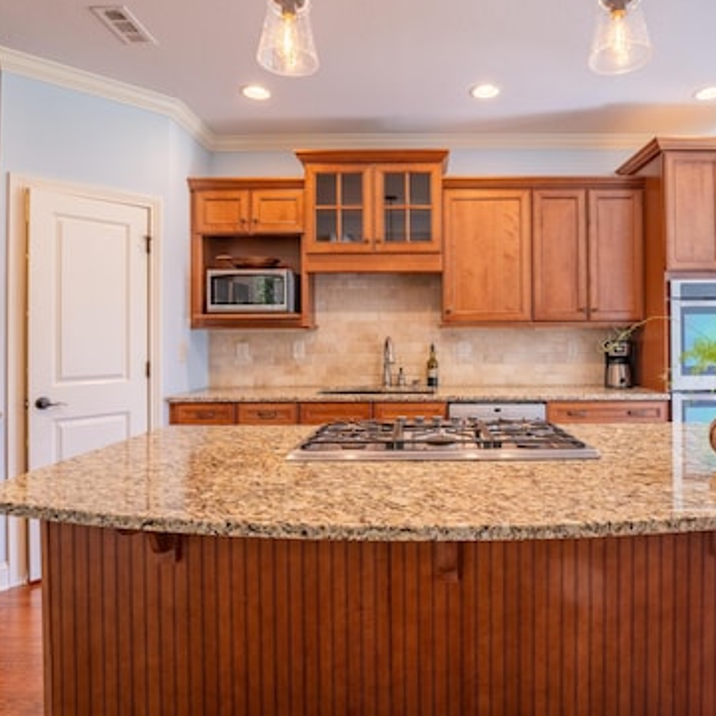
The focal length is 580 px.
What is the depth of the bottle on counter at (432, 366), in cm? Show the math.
Endpoints: (432, 343), (431, 389)
Real size ≈ 31.5 cm
Apparent size = √((432 − 431)² + (389 − 343)²) = 46 px
Depth = focal length × real size / apparent size = 580 × 31.5 / 46 = 397.2 cm
